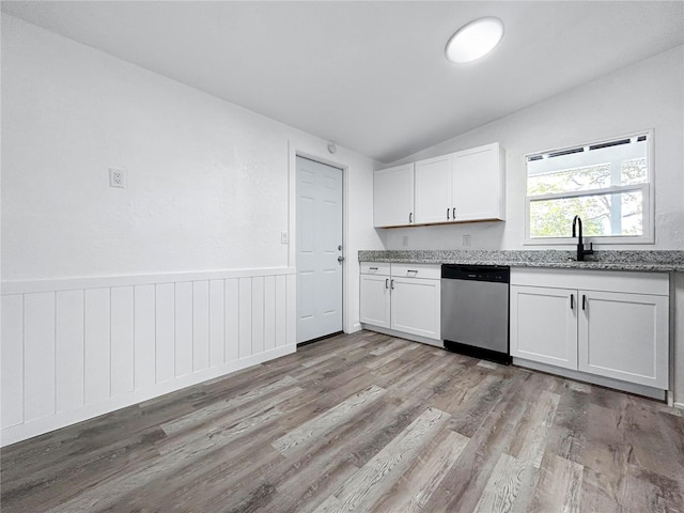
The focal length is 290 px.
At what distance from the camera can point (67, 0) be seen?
1.55 meters

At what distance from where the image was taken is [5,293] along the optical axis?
1577 millimetres

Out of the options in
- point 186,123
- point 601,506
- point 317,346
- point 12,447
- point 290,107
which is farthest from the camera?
point 317,346

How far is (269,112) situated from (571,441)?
3.24 meters

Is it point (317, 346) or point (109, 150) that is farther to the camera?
point (317, 346)

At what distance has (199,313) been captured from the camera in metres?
2.34

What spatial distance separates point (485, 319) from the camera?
2799 millimetres

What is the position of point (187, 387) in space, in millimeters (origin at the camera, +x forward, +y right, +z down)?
(2258, -1186, 1005)

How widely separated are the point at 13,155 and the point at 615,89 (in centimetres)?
443

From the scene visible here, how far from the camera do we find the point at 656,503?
1.22 metres

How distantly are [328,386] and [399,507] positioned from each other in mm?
1117

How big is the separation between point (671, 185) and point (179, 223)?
390cm

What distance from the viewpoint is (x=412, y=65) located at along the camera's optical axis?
233cm

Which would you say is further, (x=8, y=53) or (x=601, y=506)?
(x=8, y=53)

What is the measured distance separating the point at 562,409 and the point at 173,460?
2.36m

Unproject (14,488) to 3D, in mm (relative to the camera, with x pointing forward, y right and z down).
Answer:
(1302, -1450, 1029)

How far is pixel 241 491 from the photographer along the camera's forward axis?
1.29 m

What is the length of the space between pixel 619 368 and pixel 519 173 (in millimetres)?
1937

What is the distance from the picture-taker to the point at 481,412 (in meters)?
1.91

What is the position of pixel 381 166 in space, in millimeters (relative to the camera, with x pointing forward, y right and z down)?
(4223, 560, -1297)

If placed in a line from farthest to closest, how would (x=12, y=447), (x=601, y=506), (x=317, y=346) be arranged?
(x=317, y=346), (x=12, y=447), (x=601, y=506)

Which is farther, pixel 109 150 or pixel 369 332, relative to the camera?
pixel 369 332

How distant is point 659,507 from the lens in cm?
120
